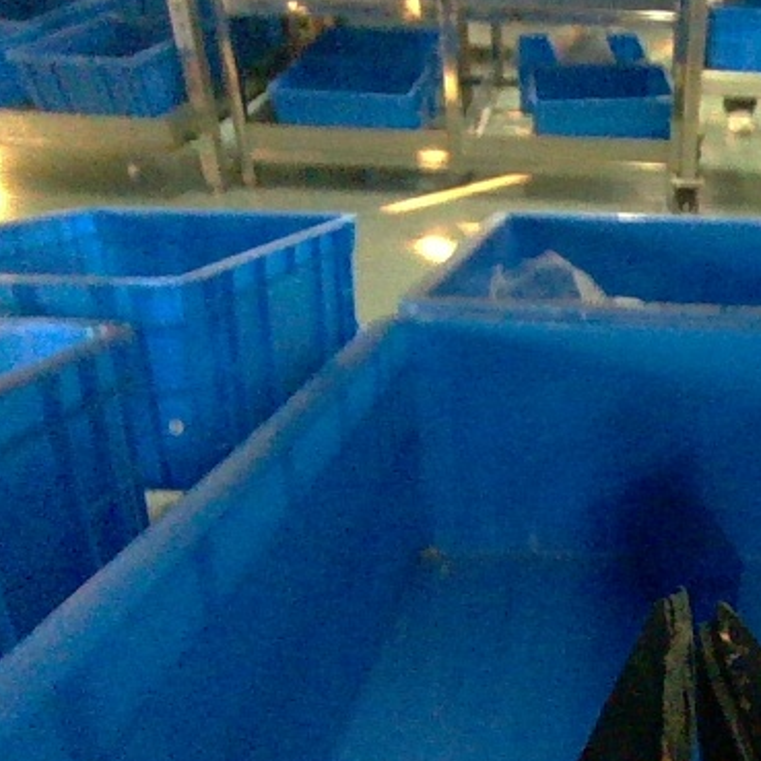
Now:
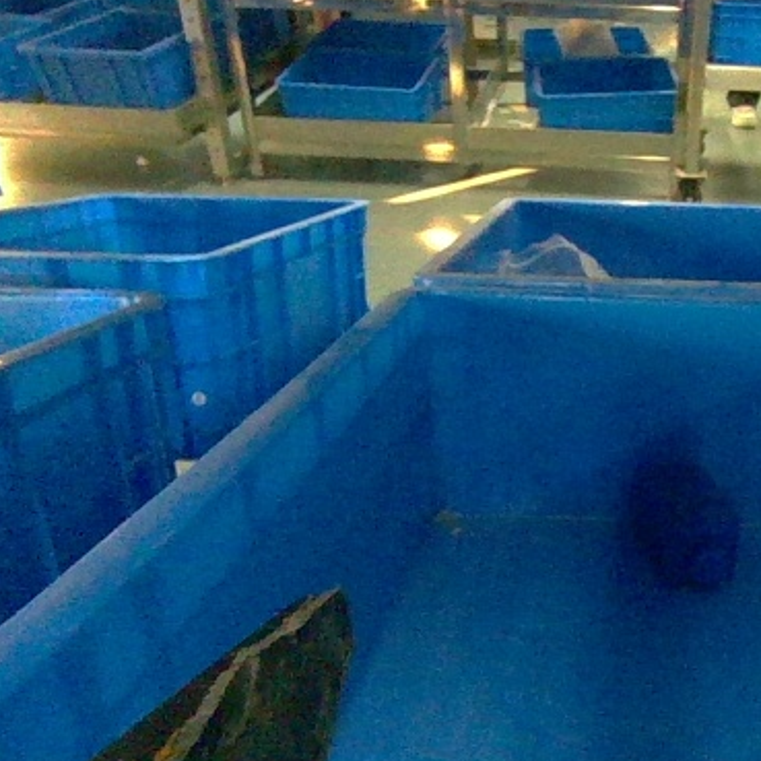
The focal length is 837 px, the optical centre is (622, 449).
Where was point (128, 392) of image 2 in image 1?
[94, 430]
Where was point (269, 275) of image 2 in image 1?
[251, 296]
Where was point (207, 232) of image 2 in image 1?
[189, 250]
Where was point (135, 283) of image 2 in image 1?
[107, 309]
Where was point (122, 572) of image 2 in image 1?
[45, 680]
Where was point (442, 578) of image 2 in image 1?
[428, 622]
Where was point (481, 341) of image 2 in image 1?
[469, 370]
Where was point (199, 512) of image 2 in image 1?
[143, 596]
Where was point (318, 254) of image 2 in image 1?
[304, 272]
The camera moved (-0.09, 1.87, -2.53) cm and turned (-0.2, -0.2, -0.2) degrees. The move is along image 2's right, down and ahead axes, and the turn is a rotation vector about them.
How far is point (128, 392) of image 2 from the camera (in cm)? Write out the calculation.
In image 1: (94, 430)
Lens distortion: small
Corrected for the turn = (94, 430) rotated by (0.2, 0.2, 0.2) degrees = (98, 425)
Shift in y = 425 - 392 = 33 px
Pixels from centre = 425 - 449 = -24 px
Depth = (focal length * move down - pixels from centre * move ahead) / shift = (837 * 1.87 - (-24) * (-2.53)) / 33 = (1565.19 - 60.72) / 33 = 1504.47 / 33 = 45.6 cm
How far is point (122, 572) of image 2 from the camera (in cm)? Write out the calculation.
In image 1: (45, 680)
Lens distortion: small
Corrected for the turn = (45, 680) rotated by (0.2, 0.2, 0.2) degrees = (49, 674)
Shift in y = 674 - 572 = 102 px
Pixels from centre = 674 - 449 = 225 px
Depth = (focal length * move down - pixels from centre * move ahead) / shift = (837 * 1.87 - 225 * (-2.53)) / 102 = (1565.19 - (-569.25)) / 102 = 2134.44 / 102 = 20.9 cm
